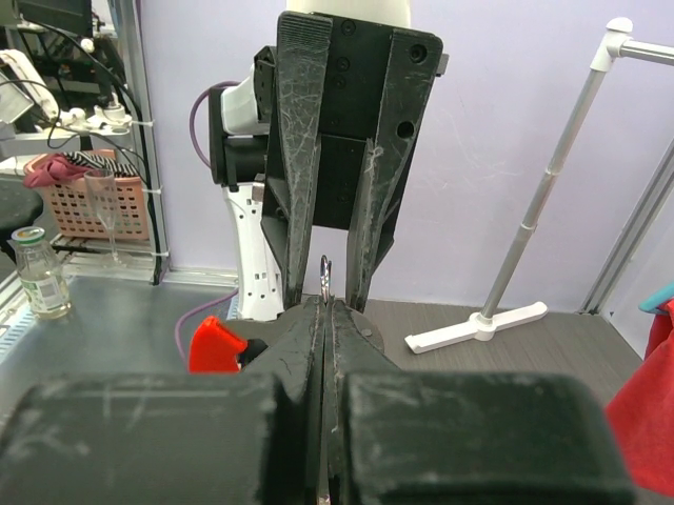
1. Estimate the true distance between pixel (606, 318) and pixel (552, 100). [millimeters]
537 mm
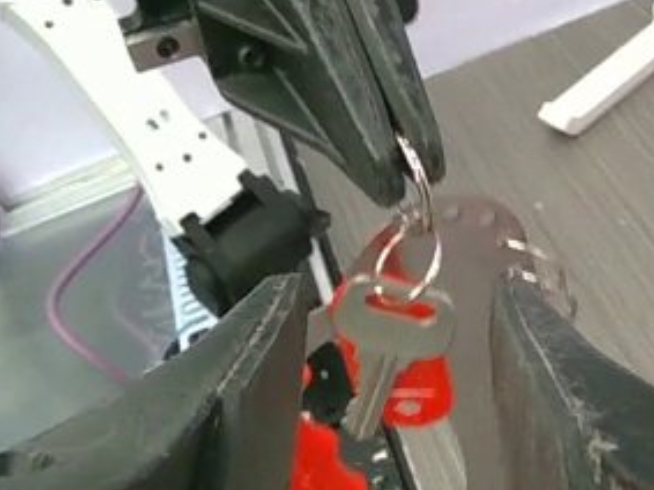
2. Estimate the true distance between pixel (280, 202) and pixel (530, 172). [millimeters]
249 mm
